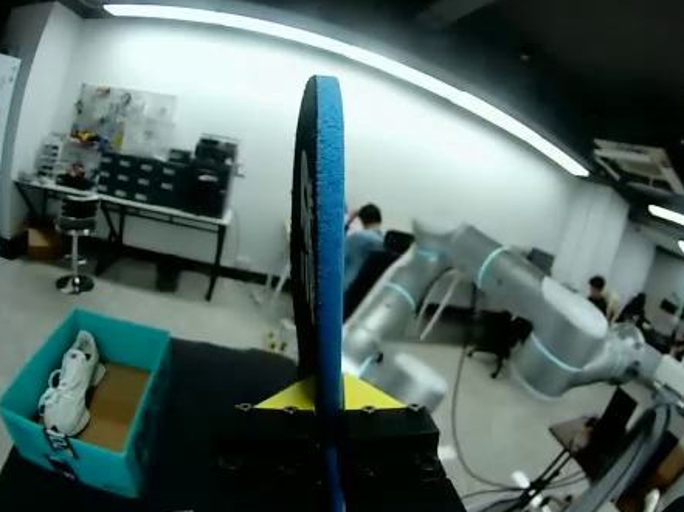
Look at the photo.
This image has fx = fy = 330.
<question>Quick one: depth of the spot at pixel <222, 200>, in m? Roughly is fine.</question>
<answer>Approximately 2.60 m</answer>
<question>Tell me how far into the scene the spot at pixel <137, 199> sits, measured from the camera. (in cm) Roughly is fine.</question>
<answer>Approximately 240 cm</answer>
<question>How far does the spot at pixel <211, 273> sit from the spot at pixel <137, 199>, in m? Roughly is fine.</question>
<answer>Approximately 1.06 m</answer>
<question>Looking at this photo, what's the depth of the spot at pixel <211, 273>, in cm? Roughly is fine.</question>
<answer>Approximately 308 cm</answer>
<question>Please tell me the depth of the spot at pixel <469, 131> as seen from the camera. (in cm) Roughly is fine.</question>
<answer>Approximately 339 cm</answer>
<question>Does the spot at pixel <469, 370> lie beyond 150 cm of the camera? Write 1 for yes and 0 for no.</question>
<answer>1</answer>
